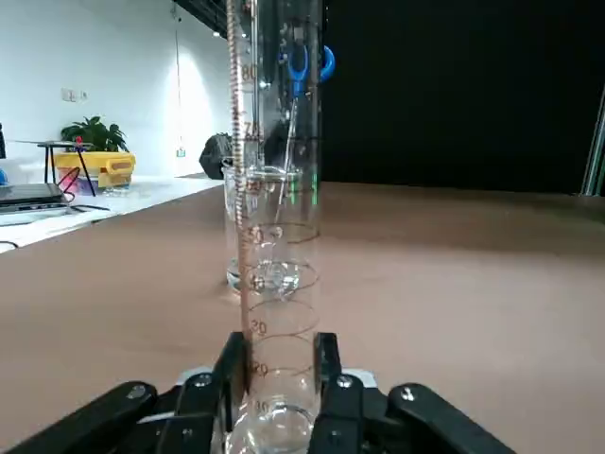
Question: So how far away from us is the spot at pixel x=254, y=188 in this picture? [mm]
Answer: 118 millimetres.

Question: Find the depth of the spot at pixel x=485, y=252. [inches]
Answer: 20.6 inches.

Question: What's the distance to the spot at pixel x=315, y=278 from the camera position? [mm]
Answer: 130 millimetres.

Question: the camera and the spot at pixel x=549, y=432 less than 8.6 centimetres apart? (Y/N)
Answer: N.

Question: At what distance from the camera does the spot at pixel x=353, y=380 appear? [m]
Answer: 0.107 metres.

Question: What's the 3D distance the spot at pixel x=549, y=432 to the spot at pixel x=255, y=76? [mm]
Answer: 232 millimetres.

